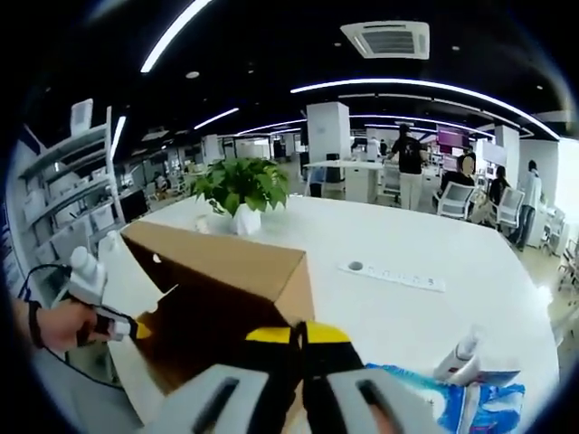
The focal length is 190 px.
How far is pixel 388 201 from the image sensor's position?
3.04 metres

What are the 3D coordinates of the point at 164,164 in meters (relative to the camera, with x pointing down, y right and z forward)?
(-2.268, -4.425, 4.889)

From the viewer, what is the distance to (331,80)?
3062 millimetres

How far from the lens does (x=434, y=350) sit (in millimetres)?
227

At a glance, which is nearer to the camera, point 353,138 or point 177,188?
point 177,188

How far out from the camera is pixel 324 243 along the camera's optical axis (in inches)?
24.62

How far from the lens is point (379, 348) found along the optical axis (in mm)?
265

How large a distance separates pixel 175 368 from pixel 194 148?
6988 millimetres

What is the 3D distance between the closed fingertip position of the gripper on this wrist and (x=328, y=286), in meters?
0.32

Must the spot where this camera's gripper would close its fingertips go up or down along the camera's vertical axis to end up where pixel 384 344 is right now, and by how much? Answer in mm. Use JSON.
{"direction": "down", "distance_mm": 143}

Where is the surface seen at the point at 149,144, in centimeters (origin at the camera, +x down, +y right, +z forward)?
(-286.8, -480.3, 429.6)

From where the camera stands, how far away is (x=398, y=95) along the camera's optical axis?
353.4cm

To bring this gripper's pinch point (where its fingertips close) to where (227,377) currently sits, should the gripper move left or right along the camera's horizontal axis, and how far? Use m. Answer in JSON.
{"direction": "left", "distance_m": 0.038}

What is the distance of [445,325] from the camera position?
266 mm

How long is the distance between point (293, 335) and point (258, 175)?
0.60 meters

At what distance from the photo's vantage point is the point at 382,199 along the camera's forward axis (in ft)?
10.30

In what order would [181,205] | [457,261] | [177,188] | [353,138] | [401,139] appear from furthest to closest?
[353,138] → [177,188] → [401,139] → [181,205] → [457,261]

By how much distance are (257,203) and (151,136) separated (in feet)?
20.07

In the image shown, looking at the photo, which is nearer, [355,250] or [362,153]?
[355,250]

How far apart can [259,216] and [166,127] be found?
598.8cm

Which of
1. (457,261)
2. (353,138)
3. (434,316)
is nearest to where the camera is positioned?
(434,316)

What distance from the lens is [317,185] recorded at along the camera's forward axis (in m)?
3.98

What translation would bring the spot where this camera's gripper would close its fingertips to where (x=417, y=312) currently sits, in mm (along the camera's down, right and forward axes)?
(114, 242, 192)

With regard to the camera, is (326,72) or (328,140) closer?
(326,72)

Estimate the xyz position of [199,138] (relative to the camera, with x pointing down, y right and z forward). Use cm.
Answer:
(-328.7, -344.3, 546.0)

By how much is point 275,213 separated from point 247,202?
32.5cm

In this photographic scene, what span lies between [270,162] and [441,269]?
27.02 inches
